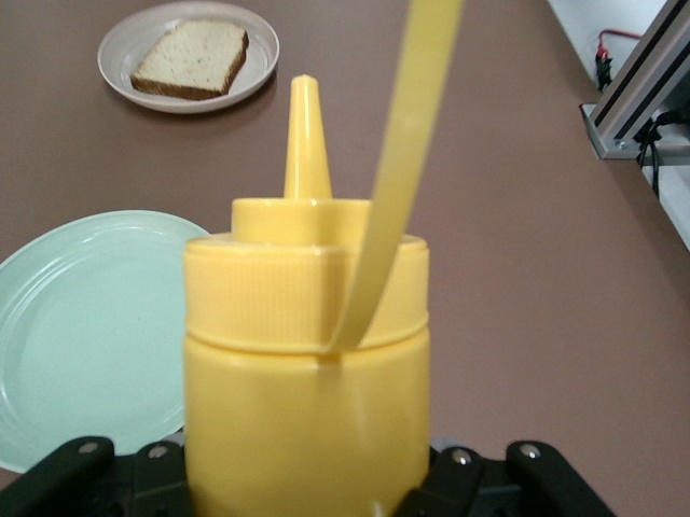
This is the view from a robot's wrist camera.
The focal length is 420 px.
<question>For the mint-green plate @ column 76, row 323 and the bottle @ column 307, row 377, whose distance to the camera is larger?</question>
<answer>The mint-green plate.</answer>
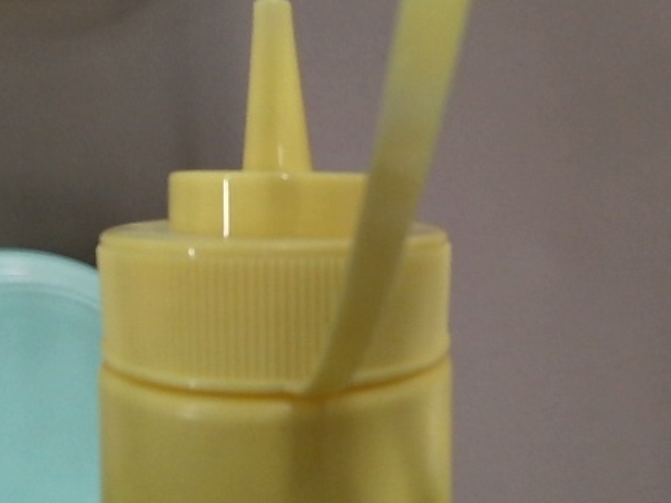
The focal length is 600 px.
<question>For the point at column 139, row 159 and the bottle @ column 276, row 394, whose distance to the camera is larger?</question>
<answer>The point at column 139, row 159.</answer>
